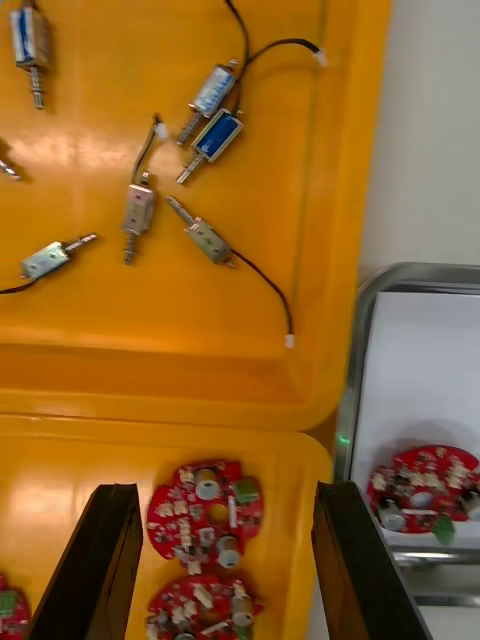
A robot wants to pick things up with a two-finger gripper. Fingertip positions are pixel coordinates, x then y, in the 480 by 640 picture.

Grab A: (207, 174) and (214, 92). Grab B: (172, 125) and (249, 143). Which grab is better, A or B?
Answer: B

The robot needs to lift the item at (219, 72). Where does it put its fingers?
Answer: [[177, 100], [248, 152]]

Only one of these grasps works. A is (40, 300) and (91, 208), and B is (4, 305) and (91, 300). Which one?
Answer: A

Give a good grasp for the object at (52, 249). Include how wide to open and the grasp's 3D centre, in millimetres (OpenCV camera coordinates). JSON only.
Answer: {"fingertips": [[48, 229], [78, 277]], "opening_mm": 37, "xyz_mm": [-112, -38, 263]}

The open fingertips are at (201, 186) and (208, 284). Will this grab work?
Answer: Yes

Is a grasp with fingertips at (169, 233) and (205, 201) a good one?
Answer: Yes

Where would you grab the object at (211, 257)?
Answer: [[181, 251], [220, 212]]

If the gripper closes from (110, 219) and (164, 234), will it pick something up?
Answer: Yes

